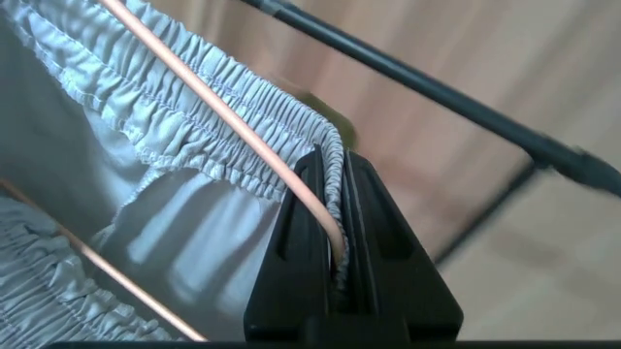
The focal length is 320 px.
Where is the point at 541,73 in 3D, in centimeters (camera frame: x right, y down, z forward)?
(44.3, -19.4, 59.0)

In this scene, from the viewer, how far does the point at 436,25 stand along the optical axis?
58.5cm

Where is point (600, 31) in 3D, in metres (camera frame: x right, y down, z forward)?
(0.506, -0.249, 0.539)

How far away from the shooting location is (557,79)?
0.594 m

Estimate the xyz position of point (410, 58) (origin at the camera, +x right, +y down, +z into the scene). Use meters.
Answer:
(0.205, -0.234, 0.629)

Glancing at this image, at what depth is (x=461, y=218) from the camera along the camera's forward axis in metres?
0.836

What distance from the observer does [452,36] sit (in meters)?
0.588

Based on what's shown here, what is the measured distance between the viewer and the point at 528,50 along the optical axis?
1.875ft

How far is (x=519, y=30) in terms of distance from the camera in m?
0.559

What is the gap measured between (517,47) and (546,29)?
4.9 centimetres

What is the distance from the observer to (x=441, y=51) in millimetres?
606

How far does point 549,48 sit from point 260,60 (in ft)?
1.877

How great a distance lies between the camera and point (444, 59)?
0.612 meters

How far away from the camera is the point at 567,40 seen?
21.78 inches
